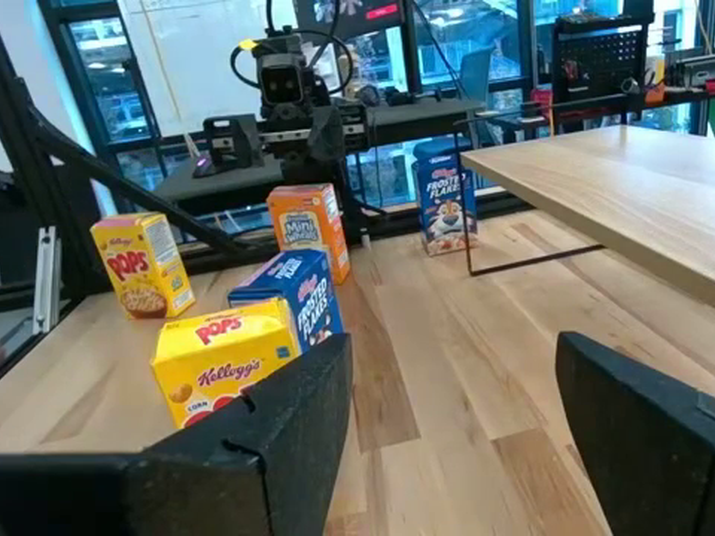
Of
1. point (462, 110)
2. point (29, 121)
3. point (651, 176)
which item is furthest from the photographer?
point (462, 110)

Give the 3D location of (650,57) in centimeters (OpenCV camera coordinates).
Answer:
(152.2, -110.1, 233.7)

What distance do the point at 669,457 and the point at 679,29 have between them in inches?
162.71

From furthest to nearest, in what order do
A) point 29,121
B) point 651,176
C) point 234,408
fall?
point 29,121 → point 651,176 → point 234,408

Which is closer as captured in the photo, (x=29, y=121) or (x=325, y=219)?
(x=325, y=219)

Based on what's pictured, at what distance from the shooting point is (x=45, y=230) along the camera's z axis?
2.348 ft

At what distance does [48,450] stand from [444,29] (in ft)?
11.519

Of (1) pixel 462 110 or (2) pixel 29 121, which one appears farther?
(1) pixel 462 110

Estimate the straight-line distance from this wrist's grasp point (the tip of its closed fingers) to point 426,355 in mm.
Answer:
337

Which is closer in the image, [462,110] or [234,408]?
[234,408]

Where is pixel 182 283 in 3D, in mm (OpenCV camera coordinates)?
(-217, 20, 636)

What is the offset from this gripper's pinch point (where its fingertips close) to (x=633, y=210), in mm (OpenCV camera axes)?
(137, -52, 156)

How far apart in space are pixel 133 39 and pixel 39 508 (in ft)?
12.649

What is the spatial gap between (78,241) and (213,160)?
10.95 inches

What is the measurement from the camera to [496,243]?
0.658 m

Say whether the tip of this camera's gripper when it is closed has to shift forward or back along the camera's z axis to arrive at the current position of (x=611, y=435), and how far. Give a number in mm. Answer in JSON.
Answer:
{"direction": "back", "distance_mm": 30}

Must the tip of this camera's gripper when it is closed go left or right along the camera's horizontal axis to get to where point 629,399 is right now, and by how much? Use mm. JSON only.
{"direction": "right", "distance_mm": 19}

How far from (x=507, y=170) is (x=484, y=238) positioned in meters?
0.280

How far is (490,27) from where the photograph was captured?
326.1cm

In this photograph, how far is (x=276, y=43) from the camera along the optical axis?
58.5 centimetres

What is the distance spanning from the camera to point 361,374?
429 mm

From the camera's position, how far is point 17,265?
221.3 cm

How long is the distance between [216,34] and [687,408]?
3.625m

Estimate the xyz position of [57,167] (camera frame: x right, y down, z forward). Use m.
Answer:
(-0.406, -0.137, 0.708)

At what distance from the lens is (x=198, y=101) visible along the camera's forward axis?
3.382 m

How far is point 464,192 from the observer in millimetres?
621

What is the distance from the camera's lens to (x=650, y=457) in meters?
0.066
